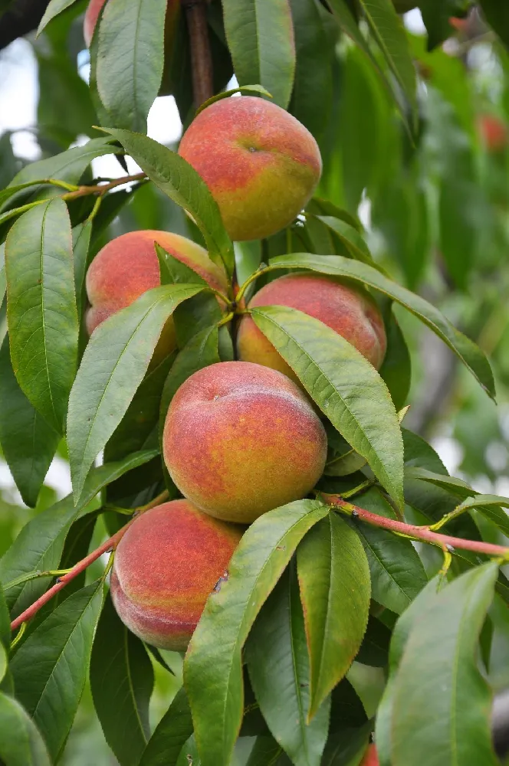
what's the real distance the dark green leaf seen at (x=42, y=308) to the cluster of peaches seen at (x=240, y=399)
Report lengths in millimeters.
Approx. 102 millimeters.
How far off is the cluster of peaches seen at (x=240, y=399) from whoever took this picture? Report lengths in millimeters.
Approx. 549 millimeters.
How far do you reckon pixel (x=255, y=574) is from the ripe peach seen at (x=242, y=441)? Report lengths in millimeters.
Approx. 63 millimeters.
How far does pixel (x=51, y=338) lie from the point of view of this shot? Report lengths in millimeters.
Approx. 579 millimeters.
What is the Euclidean distance between pixel (x=110, y=384) and pixel (x=51, y=338)? Report lengths in millimeters.
Approx. 53 millimeters.
Has the ripe peach seen at (x=242, y=441) got more than 900 millimeters of space between it and the camera?
No.
distance camera the dark green leaf seen at (x=42, y=308)
Report lengths in millimeters.
Approx. 581 millimeters.
